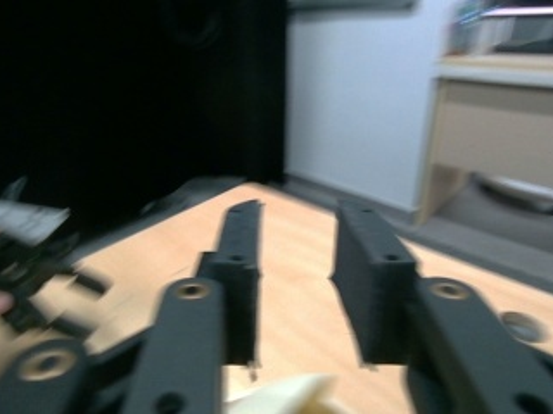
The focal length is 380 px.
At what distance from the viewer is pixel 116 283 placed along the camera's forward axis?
0.538m

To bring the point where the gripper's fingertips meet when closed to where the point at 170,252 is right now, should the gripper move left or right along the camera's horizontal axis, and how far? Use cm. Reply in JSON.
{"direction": "left", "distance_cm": 17.8}

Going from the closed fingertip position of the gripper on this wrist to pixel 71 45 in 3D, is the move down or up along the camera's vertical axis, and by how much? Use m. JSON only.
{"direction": "up", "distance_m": 0.542}

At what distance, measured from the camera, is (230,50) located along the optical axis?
160.1 cm

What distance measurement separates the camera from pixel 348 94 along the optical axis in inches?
66.09

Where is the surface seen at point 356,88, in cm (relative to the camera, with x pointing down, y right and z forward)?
(-51.5, 34.8, 164.0)

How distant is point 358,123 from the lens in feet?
5.586

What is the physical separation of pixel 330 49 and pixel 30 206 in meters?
1.351

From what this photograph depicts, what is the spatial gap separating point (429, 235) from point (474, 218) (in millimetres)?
286

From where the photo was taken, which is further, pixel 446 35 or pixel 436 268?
pixel 446 35

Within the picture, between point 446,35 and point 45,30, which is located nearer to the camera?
point 45,30

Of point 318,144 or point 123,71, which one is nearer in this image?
point 123,71

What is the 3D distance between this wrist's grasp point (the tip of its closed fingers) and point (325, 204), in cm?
181.3

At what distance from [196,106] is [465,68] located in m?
1.074

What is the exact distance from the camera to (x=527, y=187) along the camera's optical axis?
1773mm

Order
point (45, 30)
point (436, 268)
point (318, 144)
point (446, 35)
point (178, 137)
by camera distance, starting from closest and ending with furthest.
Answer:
point (436, 268), point (45, 30), point (446, 35), point (178, 137), point (318, 144)

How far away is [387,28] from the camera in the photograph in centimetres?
145.4

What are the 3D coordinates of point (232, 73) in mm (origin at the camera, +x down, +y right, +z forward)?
(-592, -195, 1652)

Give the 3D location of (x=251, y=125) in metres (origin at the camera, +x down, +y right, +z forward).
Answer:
(-0.365, -0.112, 1.670)

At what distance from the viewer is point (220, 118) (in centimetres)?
179.8

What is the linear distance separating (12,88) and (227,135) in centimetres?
89.5

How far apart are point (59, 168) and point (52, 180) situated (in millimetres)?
50

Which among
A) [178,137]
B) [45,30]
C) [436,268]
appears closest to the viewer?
[436,268]

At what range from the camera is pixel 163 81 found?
4.939 feet

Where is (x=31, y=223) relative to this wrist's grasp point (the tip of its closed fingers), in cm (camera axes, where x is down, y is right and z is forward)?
(1.0, -24.4, 24.5)

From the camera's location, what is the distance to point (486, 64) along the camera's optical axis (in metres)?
1.298

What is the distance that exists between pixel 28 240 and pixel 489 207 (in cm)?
195.0
